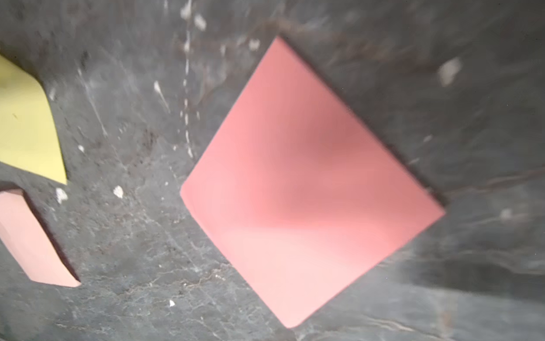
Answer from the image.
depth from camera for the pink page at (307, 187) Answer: 11.3 centimeters.
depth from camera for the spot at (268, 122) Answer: 11.0 centimeters.
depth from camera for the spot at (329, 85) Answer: 9.7 centimeters.
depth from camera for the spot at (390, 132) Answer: 9.4 centimeters.
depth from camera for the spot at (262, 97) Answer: 10.8 centimeters.
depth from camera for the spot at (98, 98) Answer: 14.3 centimeters.
